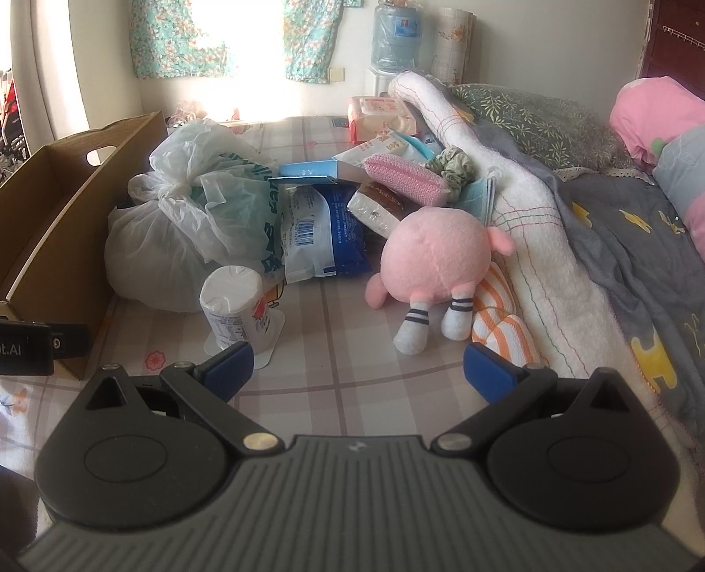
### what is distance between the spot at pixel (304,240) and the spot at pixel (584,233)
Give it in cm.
30.2 cm.

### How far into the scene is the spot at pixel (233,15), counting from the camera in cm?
132.1 cm.

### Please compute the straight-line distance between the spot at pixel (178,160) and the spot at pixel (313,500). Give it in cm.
32.9 cm.

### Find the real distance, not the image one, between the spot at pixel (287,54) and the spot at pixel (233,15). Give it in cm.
41.6 cm.

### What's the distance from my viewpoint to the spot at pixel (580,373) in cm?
20.2 cm.

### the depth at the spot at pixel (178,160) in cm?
28.3 cm.

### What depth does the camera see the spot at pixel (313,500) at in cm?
4.1 cm.

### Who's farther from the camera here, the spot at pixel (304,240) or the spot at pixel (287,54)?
The spot at pixel (287,54).

